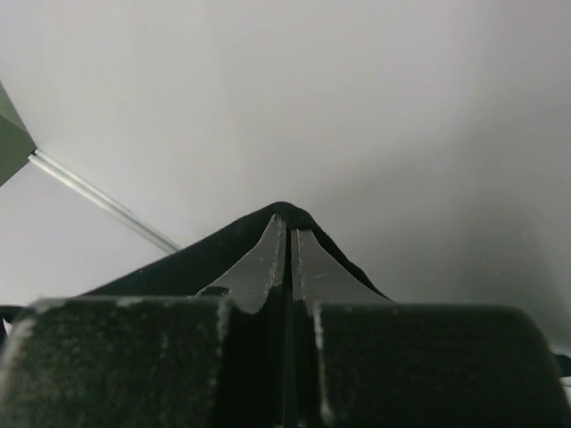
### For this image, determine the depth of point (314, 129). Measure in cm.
roughly 30.9 centimetres

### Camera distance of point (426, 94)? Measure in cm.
roughly 23.8 centimetres

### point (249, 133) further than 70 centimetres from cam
no

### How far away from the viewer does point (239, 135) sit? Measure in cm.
roughly 36.2 centimetres

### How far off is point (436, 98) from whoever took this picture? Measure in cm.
roughly 23.6 centimetres

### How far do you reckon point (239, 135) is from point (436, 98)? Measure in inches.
roughly 7.8 inches

